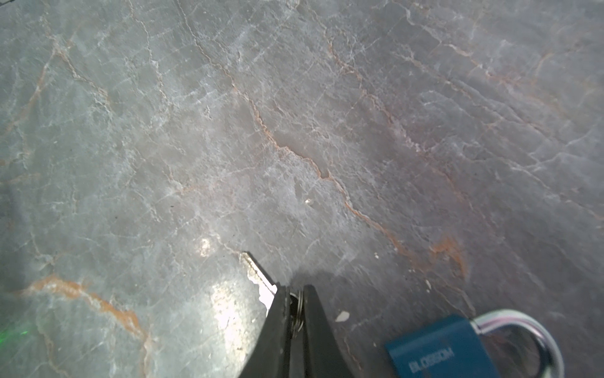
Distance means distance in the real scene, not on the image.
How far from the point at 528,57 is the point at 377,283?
149 mm

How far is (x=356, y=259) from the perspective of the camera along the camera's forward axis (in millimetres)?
105

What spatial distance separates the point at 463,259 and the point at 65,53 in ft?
0.931

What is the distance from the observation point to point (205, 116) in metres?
0.132

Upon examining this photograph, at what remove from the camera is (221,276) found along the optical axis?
4.28 inches

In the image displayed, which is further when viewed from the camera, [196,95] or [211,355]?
[196,95]

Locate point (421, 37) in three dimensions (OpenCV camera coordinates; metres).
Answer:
(0.078, -0.084, 0.131)

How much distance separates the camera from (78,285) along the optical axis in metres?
0.114

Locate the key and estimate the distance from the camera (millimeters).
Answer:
[258, 271], 108 millimeters

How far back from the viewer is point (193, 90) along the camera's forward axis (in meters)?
0.137

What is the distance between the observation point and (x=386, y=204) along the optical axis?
0.110 m

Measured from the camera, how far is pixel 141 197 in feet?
0.404

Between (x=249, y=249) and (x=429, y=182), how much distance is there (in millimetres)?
100

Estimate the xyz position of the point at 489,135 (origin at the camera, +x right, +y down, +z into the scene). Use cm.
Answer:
(10.4, -2.3, 11.3)

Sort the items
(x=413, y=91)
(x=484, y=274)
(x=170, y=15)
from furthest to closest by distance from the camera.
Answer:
(x=170, y=15) → (x=413, y=91) → (x=484, y=274)

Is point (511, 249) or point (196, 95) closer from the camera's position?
point (511, 249)

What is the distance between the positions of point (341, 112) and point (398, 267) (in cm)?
8.3

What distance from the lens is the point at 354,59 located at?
0.132m
